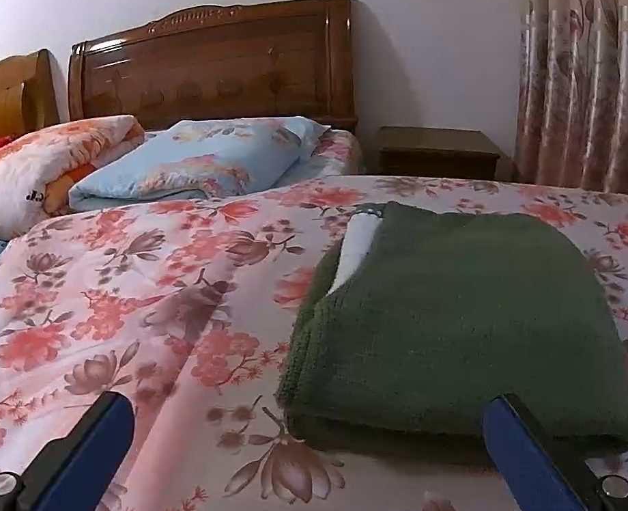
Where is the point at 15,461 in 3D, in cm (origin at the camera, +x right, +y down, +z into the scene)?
(-20.7, 14.1, 21.0)

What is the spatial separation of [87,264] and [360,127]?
63.44 inches

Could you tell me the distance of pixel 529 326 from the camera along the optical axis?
0.673ft

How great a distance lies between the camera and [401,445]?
0.223m

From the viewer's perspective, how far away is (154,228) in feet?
1.619

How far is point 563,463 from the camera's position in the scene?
2.82 inches

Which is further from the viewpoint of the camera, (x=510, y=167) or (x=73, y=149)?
(x=510, y=167)

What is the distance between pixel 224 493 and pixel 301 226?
0.327 m

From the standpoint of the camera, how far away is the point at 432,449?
0.218 meters

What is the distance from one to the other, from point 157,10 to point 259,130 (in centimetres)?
116.6

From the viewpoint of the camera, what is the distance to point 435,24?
1576mm

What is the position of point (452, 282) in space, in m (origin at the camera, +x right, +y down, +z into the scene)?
(0.086, 0.016, 0.250)

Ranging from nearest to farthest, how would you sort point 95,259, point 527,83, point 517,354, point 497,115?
point 517,354 → point 95,259 → point 527,83 → point 497,115

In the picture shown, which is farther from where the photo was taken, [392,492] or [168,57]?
[168,57]

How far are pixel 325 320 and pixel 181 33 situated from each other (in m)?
1.944

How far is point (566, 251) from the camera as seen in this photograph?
0.941 feet

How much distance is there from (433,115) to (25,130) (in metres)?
2.218

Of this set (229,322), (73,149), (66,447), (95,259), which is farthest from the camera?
(73,149)

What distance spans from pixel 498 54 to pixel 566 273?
5.643 feet

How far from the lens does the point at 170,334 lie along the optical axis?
1.052ft

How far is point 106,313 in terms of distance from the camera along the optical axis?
35.6 cm

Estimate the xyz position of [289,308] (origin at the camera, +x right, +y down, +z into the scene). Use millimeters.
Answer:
(-21, 44, 348)
